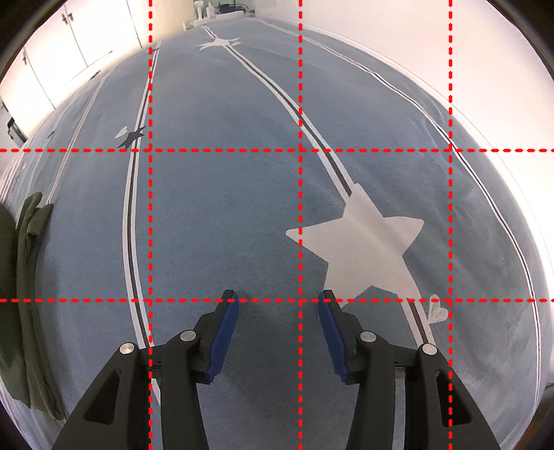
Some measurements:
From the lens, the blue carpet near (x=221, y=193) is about 14.1 centimetres away.
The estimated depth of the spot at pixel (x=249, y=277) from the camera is 11.8 centimetres.
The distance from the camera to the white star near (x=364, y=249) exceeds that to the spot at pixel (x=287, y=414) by 3.8 centimetres.
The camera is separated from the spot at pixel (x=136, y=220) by 13.3 centimetres.
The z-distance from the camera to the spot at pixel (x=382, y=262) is 12.0 centimetres.
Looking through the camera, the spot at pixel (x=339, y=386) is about 9.2 centimetres away.
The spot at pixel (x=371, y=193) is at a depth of 14.0 centimetres.
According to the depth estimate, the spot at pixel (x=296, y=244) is 12.6 centimetres from the camera.
